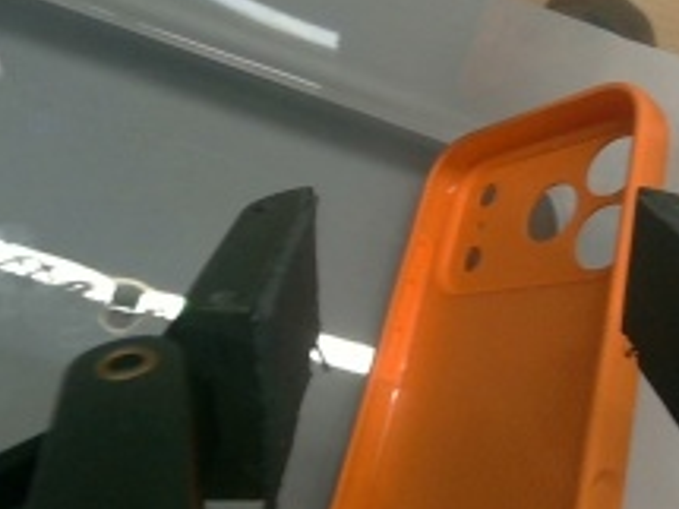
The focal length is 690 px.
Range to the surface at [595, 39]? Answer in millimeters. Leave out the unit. 236
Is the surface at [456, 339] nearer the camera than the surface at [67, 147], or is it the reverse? surface at [456, 339]
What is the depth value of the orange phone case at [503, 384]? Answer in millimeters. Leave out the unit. 157
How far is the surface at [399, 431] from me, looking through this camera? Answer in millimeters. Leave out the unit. 179
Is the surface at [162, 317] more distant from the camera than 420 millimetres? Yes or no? no
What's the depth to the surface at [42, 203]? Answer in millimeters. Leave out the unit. 200
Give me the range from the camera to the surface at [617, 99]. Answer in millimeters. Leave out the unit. 154
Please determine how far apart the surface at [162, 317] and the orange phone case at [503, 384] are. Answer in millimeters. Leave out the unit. 93
